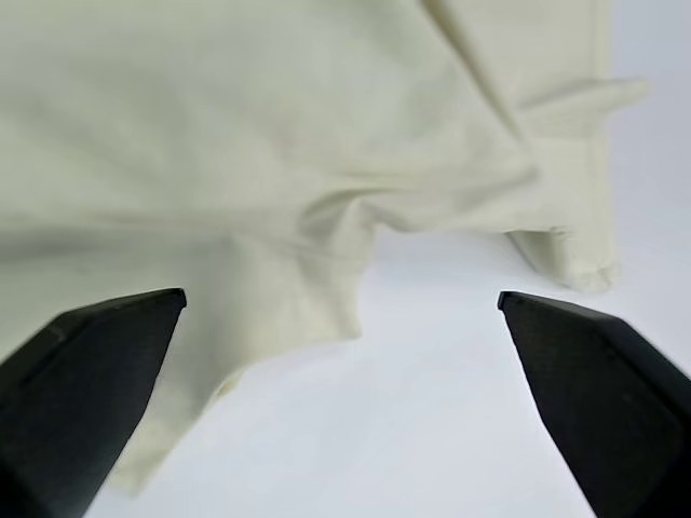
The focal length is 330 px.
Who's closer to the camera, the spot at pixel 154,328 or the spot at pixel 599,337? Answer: the spot at pixel 599,337
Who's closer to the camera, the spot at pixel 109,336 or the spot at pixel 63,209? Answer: the spot at pixel 109,336
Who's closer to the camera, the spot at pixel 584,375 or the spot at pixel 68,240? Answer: the spot at pixel 584,375
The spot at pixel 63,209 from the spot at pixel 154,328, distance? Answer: 7.3 cm
